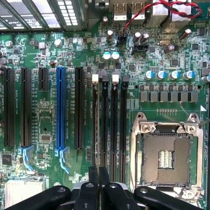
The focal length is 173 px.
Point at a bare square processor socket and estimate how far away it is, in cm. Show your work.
Pixel: (167, 159)
Endpoints: (130, 154), (202, 155)
Apparent span = √((202 − 130)² + (155 − 154)²) = 72 px
True span ≈ 7.7 cm
Depth = focal length × true span / apparent span = 173 × 7.7 / 72 = 18.5 cm
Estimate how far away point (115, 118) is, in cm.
19.0
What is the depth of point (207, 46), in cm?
18.3
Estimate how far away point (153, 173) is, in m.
0.189
